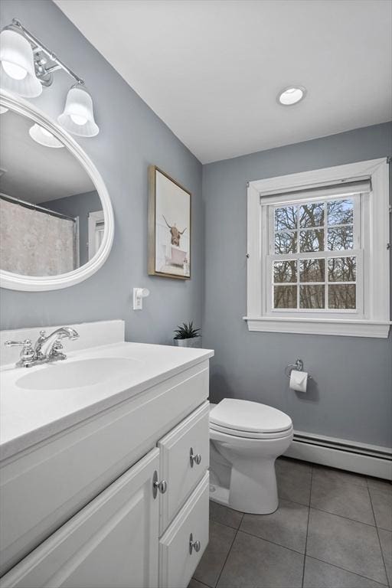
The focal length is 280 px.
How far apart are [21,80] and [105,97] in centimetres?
52

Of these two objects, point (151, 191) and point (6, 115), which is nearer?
point (6, 115)

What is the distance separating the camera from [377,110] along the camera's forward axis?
175 centimetres

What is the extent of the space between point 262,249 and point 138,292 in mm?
1148

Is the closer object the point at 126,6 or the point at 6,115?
the point at 6,115

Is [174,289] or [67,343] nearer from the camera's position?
[67,343]

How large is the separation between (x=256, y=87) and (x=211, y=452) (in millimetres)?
2142

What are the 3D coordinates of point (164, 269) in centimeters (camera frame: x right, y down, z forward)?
(-20, -15, 179)

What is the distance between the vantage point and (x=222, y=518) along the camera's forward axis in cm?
150

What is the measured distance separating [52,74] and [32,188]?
0.46 m

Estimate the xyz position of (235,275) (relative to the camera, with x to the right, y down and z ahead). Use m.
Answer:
(0.32, -0.15, 2.30)

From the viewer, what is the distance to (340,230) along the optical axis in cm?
205

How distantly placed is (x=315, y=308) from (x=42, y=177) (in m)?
1.89

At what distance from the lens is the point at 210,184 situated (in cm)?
241

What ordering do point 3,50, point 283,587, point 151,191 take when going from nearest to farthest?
point 3,50, point 283,587, point 151,191

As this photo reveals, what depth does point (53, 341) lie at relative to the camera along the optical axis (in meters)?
0.98

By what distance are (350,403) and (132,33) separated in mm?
2429

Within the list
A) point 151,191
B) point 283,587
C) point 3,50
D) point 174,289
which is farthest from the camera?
point 174,289

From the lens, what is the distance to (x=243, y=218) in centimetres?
227

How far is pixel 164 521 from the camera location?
87cm

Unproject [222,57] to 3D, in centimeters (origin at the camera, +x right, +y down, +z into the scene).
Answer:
(13, -116, 138)

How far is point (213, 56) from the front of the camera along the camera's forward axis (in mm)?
1379

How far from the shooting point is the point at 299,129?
195 cm
